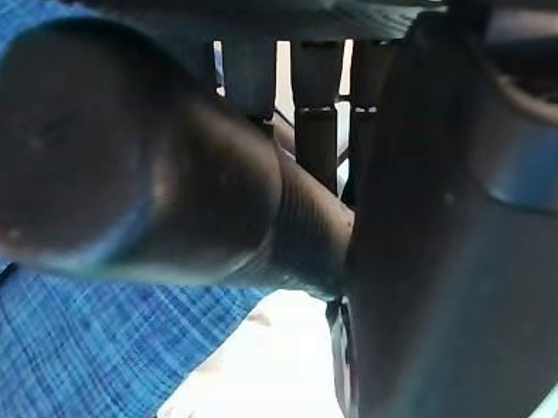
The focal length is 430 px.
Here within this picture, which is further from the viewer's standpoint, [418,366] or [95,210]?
[418,366]

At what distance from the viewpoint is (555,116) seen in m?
0.040

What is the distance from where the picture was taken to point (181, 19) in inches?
2.49

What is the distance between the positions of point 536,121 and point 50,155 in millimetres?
47

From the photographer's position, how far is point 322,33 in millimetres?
75

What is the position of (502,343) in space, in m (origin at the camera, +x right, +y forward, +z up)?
(0.028, 0.054, -0.017)

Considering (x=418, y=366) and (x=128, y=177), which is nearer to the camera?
(x=128, y=177)

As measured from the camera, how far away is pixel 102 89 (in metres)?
0.043

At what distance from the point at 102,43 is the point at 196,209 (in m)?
0.020

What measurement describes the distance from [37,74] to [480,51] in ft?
0.149

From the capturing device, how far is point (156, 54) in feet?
0.157

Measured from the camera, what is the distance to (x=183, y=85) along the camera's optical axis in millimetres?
48

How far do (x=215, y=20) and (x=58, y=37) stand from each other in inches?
1.08

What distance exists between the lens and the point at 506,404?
0.201ft

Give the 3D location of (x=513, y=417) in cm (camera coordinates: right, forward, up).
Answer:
(3.4, 6.3, -3.0)

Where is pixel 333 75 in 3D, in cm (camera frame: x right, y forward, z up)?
(1.6, 12.4, 3.9)

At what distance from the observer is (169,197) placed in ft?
0.139

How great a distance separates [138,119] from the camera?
1.66 inches

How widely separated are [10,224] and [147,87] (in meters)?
0.019

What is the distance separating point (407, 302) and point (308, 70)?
0.083 metres
